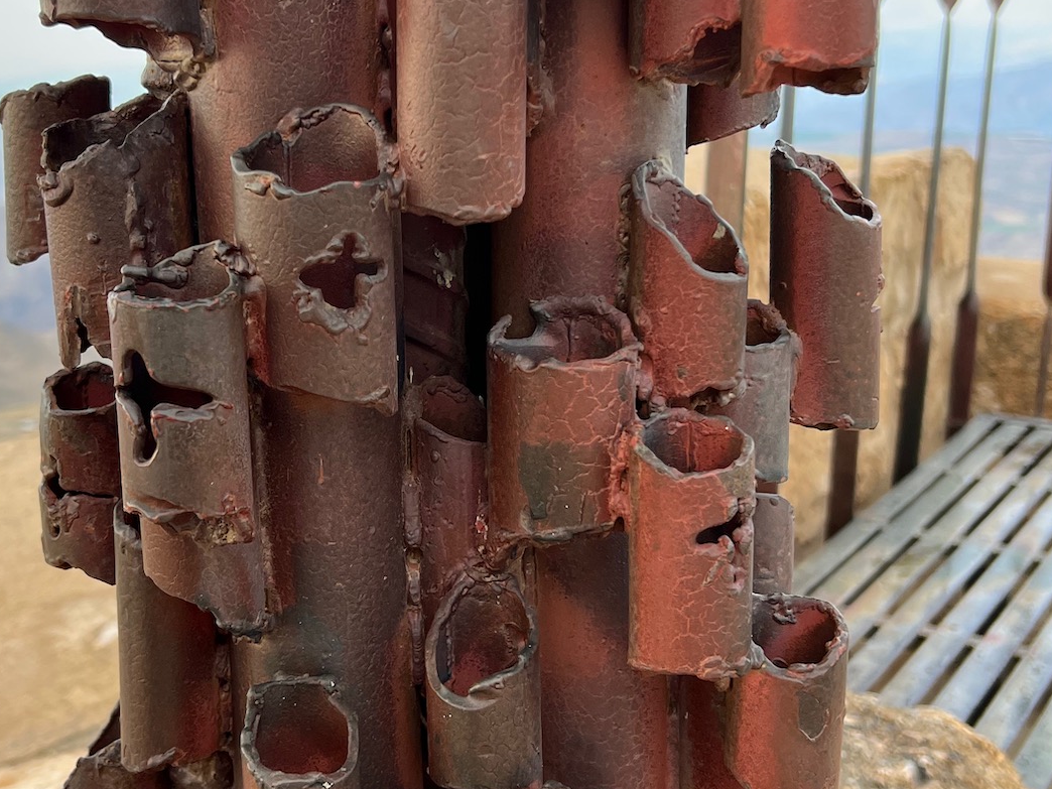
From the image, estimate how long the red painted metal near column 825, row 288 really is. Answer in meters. 0.12 m
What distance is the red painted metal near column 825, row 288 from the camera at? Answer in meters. 0.77 m
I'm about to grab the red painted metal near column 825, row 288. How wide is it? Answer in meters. 0.05 m
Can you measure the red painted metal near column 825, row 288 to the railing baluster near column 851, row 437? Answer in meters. 1.51 m
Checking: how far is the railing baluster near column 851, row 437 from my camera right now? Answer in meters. 2.23 m
